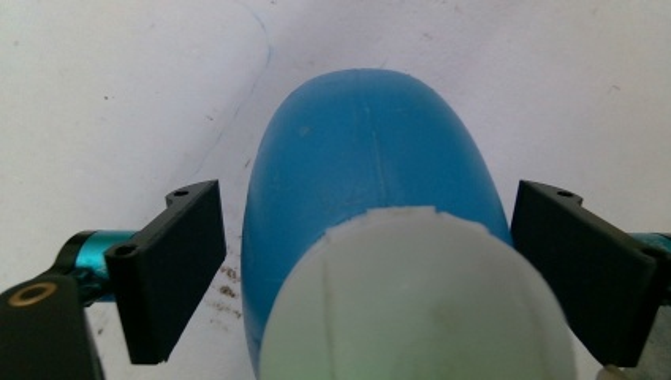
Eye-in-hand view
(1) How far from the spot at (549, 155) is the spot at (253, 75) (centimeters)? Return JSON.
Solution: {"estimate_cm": 20.3}
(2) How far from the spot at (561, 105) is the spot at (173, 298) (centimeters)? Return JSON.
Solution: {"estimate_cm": 25.1}
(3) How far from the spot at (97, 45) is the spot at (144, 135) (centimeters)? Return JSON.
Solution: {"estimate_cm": 7.0}
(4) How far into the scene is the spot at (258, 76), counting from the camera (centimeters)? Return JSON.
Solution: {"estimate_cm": 22.8}
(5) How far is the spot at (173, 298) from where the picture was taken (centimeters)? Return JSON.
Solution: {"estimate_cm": 8.0}
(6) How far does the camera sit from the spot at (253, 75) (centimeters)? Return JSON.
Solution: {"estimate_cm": 22.8}
